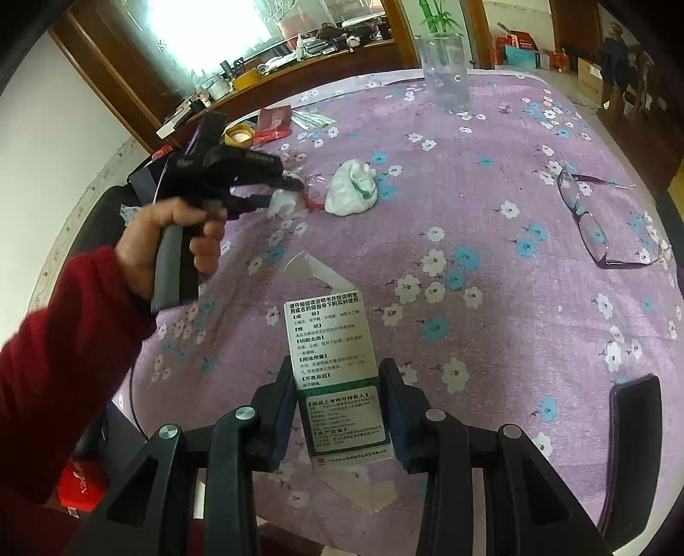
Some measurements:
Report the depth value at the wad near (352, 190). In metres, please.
about 0.273 m
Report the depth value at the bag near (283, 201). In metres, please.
about 0.321 m
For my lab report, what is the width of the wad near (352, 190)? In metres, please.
about 0.058 m
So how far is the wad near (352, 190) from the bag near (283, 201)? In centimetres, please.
about 9.9 cm
